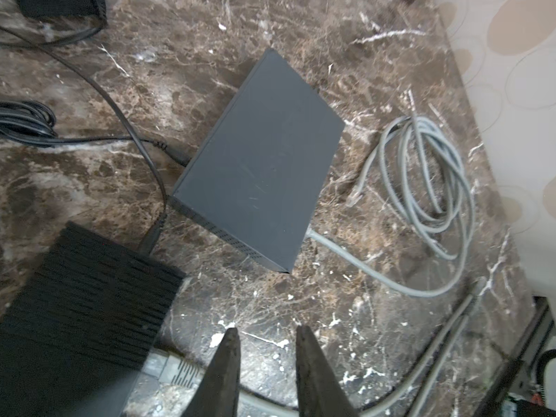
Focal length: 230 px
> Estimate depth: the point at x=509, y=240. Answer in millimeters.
~476mm
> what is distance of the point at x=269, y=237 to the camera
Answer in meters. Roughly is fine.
~0.17m
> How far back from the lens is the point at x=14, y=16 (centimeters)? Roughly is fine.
~14cm
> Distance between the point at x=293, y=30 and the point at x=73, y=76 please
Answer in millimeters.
~223mm
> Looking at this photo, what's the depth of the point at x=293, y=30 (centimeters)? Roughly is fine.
~27cm
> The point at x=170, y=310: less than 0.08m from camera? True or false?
false
